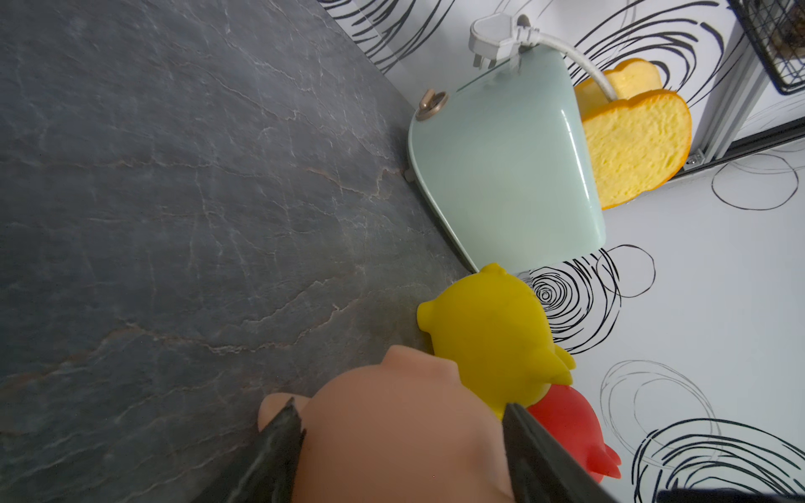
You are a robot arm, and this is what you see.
Does reaching the yellow piggy bank at pixel column 487, row 331 with the camera take a longer move than reaching the red piggy bank at pixel column 570, row 431?
[A] yes
[B] no
[B] no
To start with the leftmost of the two items in the image, which should the arm pick up, the pale pink piggy bank at pixel column 405, row 439 or the red piggy bank at pixel column 570, row 431?
[A] the pale pink piggy bank
[B] the red piggy bank
[A] the pale pink piggy bank
Which of the yellow piggy bank at pixel column 487, row 331 or the red piggy bank at pixel column 570, row 431 leaves more empty space between itself and the bottom of the image?
[A] the red piggy bank
[B] the yellow piggy bank
[B] the yellow piggy bank
Using a camera frame where z increases straight out from the lens, is the z value of the pale pink piggy bank at pixel column 405, row 439 larger than that of the yellow piggy bank at pixel column 487, row 331?
[A] yes
[B] no
[B] no
Compared with panning left, does panning the camera right carry more or less chance of the red piggy bank at pixel column 570, row 431 blocking the middle of the view?
[A] more
[B] less
[A] more
